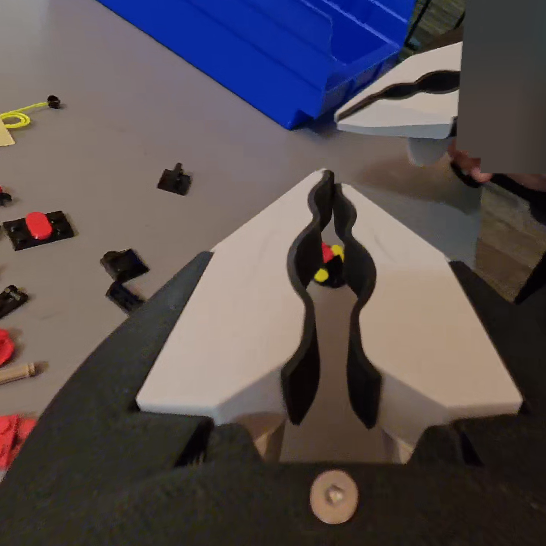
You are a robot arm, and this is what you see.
The additional distance from the camera to point (x=260, y=13), beyond point (x=301, y=216), is 7 inches.
The grey table at (x=92, y=59) is at a depth of 12 inches.
Point (x=117, y=137) has a depth from the camera of 11 inches.
Measured in 3D, the distance from point (x=15, y=210) to the grey table at (x=92, y=59) is 6 inches.
